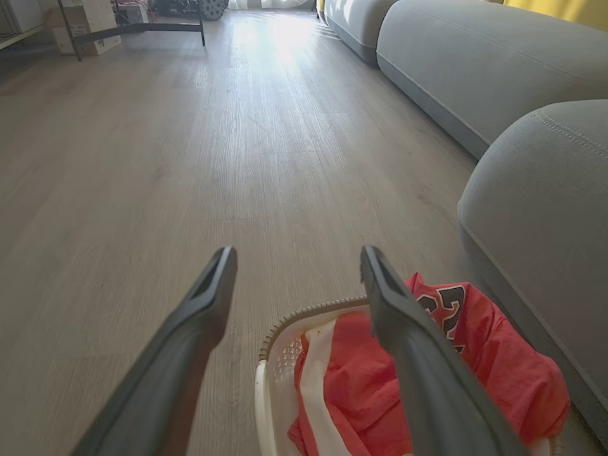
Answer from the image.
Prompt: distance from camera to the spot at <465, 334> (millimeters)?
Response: 390 mm

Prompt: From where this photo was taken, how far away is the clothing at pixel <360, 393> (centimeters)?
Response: 35.5 cm

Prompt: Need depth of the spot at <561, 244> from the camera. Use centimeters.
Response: 39.9 cm

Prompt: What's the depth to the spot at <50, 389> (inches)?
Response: 18.2 in

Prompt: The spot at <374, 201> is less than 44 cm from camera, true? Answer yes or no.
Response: no

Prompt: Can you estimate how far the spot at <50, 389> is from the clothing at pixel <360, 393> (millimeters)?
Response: 466 mm

